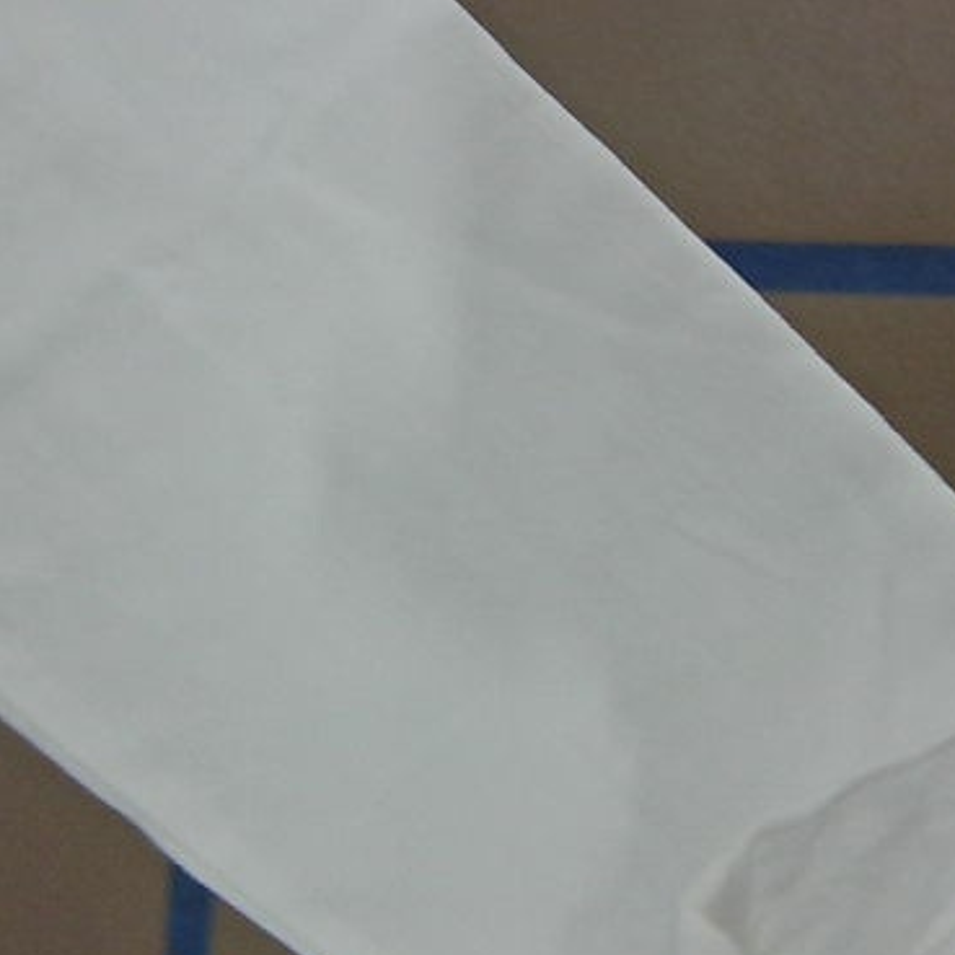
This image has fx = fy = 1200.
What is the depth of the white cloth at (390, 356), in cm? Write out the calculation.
Real size ≈ 16.7 cm
Endpoints: (44, 748), (586, 136)
Size in pixels = √((586 - 44)² + (748 - 136)²) = 818 px
Depth = focal length × real size / size in pixels = 1200 × 16.7 / 818 = 24.5 cm
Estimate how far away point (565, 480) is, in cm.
23.7
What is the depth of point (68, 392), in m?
0.250
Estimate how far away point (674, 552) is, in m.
0.235
